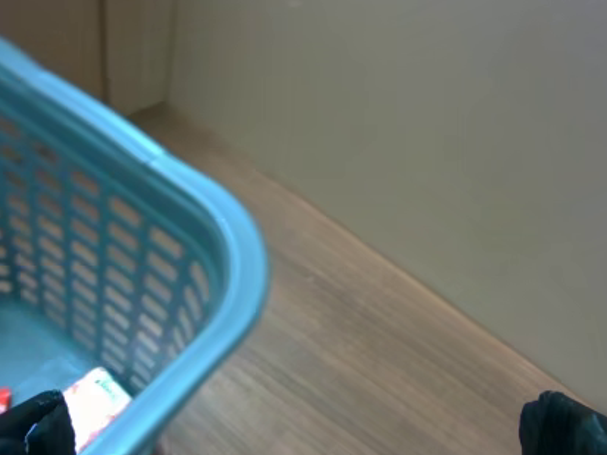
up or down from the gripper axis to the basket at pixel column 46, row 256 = Down.
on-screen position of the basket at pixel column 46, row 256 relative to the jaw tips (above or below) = Above.
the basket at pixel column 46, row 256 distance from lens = 37.9 cm.
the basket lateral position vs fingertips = Left by 20.7 cm.
